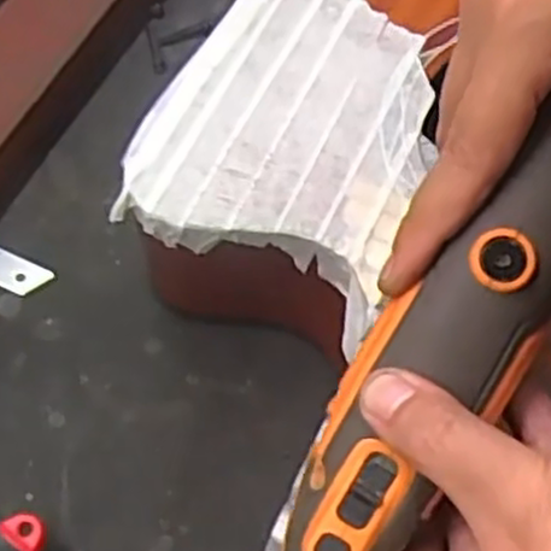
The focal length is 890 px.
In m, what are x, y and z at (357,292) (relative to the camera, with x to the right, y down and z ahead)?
(0.032, 0.007, 0.349)

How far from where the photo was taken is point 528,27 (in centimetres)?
24.7

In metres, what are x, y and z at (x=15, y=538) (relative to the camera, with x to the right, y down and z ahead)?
(-0.112, 0.113, 0.375)

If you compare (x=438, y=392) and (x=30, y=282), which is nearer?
(x=438, y=392)

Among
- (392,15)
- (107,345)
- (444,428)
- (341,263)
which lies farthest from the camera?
(107,345)

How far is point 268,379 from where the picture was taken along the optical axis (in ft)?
1.436

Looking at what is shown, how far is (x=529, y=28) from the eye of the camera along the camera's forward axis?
0.247 m

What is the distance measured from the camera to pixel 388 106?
0.377 meters

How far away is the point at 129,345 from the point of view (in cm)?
45.1

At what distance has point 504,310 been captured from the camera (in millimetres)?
258

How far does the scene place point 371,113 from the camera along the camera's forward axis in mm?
377

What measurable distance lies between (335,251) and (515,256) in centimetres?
10.4

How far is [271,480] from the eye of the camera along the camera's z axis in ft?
1.381

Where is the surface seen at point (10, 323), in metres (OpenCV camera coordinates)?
(-0.136, 0.025, 0.452)

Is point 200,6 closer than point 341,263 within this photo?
No

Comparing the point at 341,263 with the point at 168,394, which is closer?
the point at 341,263

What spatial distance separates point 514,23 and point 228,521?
10.32 inches

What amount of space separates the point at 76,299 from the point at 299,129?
163 millimetres

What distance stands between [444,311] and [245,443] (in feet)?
0.622

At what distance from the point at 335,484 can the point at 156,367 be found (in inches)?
8.02

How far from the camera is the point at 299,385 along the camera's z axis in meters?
0.437

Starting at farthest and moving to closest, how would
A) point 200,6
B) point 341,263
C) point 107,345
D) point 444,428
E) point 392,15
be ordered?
point 200,6
point 107,345
point 392,15
point 341,263
point 444,428

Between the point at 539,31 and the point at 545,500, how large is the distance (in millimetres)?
124
